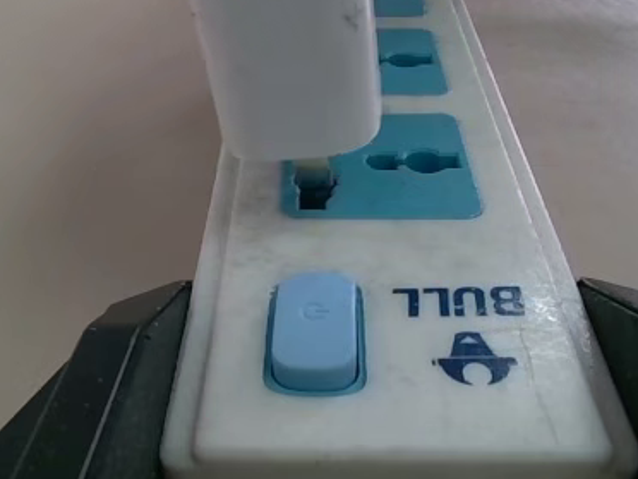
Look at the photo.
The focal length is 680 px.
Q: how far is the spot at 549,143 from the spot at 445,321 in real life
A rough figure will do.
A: 10 centimeters or so.
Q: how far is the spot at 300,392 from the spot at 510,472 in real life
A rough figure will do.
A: 3 centimeters or so.
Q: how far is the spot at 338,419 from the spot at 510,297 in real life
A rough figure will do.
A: 3 centimeters or so.
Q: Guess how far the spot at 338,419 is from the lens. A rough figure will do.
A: 8 centimeters from the camera.
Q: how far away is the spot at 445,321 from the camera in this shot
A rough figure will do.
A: The depth is 9 centimeters.
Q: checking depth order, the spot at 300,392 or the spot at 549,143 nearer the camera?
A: The spot at 300,392.
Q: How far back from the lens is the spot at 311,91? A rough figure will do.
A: Maybe 9 centimeters.
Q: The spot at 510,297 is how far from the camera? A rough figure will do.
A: About 10 centimeters.
